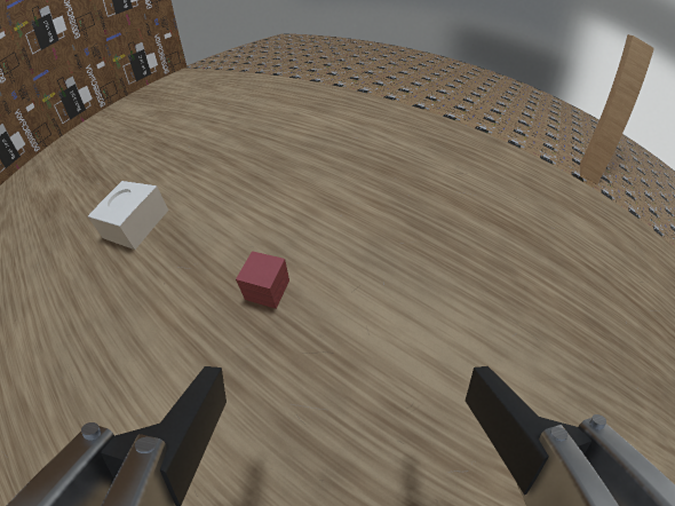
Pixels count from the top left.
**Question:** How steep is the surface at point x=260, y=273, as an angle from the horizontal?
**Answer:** about 0 degrees

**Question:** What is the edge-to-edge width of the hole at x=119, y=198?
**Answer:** about 28 mm

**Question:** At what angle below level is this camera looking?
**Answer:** about 50 degrees

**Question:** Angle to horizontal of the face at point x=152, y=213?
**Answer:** about 90 degrees

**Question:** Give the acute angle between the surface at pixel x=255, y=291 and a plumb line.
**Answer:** about 1 degree

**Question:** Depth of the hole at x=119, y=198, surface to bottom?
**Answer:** about 4 mm

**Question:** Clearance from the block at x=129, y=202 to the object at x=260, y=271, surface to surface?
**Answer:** about 133 mm

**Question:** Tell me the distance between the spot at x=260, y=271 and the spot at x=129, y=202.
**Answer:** about 165 mm

